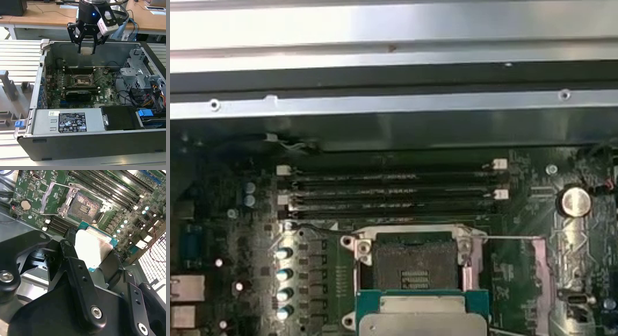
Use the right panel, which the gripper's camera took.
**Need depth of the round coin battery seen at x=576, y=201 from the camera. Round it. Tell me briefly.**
Around 32 cm.

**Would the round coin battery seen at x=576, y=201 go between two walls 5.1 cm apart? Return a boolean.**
True

